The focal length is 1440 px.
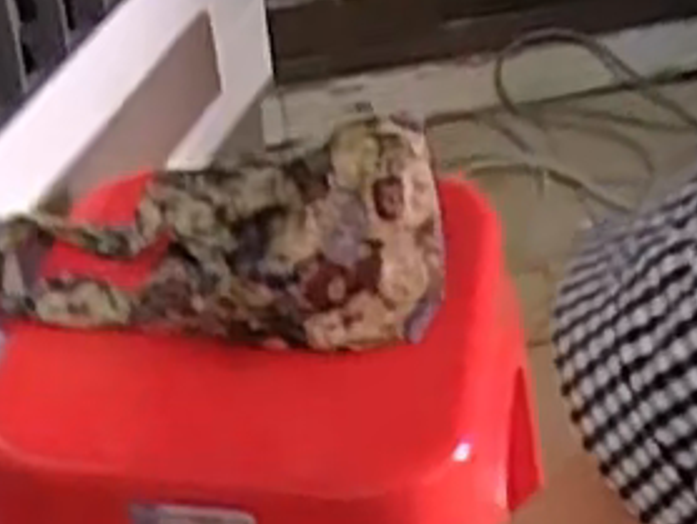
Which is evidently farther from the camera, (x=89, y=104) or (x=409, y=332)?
(x=89, y=104)

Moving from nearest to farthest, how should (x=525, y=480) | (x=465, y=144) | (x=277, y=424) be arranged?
(x=277, y=424) → (x=525, y=480) → (x=465, y=144)

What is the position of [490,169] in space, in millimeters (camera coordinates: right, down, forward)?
(143, -95, 1474)

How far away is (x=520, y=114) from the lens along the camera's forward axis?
5.020ft

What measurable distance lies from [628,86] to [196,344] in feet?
2.877

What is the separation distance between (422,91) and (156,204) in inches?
28.70

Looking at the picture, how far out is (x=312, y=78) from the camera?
4.664 feet

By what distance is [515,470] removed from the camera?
0.933m

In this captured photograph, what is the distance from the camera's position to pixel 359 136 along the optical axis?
30.65 inches

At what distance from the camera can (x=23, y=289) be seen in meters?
0.867

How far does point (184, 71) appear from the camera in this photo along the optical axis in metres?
1.047

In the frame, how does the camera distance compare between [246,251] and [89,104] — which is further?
[89,104]

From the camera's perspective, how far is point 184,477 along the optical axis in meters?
0.757

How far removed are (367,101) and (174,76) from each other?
1.581 feet

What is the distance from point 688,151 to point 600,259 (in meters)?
1.257

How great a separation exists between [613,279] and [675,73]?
4.162 ft

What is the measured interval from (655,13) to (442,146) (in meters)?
0.291

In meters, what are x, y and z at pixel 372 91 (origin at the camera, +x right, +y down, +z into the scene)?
(0.024, -0.175, 1.481)

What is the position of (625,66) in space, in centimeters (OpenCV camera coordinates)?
(29.3, -20.8, 154.6)

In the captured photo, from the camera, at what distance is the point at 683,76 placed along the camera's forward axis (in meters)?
1.586

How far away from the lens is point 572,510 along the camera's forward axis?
407 mm

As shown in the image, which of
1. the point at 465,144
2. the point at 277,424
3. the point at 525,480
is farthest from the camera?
the point at 465,144

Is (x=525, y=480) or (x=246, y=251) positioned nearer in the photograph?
(x=246, y=251)
